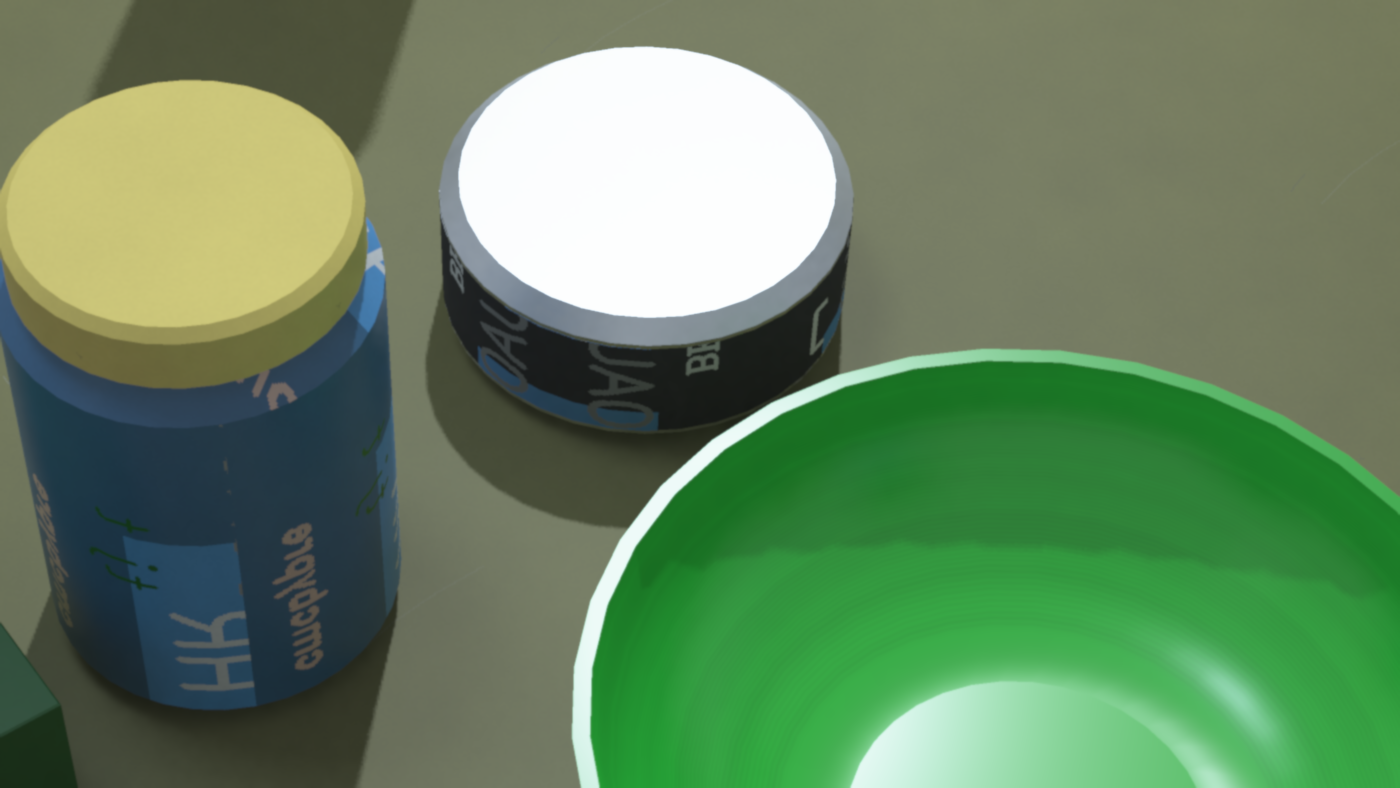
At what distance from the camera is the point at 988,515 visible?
1.977 ft

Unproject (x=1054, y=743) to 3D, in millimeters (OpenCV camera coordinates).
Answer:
(67, 66, 583)

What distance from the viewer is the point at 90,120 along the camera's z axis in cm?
53.3

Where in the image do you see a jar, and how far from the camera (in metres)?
(203,390), 0.515 metres

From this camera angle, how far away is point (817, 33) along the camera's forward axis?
0.71 meters

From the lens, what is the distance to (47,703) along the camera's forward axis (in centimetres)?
54.0

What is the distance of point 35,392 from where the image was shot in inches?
20.63

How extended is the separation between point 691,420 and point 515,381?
0.04m

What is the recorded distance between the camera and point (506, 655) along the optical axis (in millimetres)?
596

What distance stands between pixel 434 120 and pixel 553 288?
9.4 centimetres

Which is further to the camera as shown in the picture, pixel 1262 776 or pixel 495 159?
pixel 495 159

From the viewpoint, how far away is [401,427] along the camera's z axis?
0.63 meters

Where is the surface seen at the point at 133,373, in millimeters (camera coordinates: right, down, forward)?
(-93, -3, 510)

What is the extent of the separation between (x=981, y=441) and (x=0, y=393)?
0.659ft

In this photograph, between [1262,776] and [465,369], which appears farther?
[465,369]

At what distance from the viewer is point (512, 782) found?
57.7cm

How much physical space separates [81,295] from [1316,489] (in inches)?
9.21

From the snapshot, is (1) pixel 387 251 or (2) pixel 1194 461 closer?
(2) pixel 1194 461
